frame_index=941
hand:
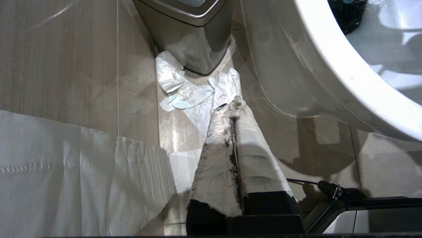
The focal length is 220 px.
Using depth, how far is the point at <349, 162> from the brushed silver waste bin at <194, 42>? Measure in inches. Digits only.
23.7
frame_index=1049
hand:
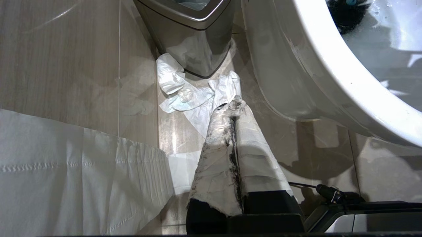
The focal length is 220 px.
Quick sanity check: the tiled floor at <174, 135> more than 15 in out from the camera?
yes
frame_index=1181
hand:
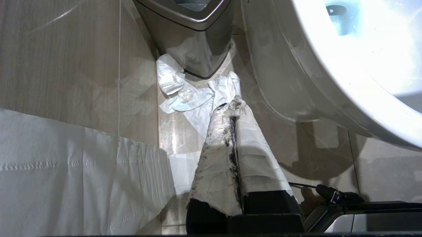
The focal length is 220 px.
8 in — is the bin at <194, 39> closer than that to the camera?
no
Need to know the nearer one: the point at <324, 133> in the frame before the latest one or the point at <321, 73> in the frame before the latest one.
point at <321, 73> in the frame before the latest one
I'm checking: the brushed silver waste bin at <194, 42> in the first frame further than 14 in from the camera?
yes
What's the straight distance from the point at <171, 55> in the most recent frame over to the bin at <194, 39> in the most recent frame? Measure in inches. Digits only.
7.4
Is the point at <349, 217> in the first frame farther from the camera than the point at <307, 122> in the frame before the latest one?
no
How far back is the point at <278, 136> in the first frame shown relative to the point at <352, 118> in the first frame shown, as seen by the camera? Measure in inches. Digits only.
18.2
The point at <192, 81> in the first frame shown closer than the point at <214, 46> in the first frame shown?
no
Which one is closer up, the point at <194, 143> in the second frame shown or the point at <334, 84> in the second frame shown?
point at <334, 84> in the second frame shown
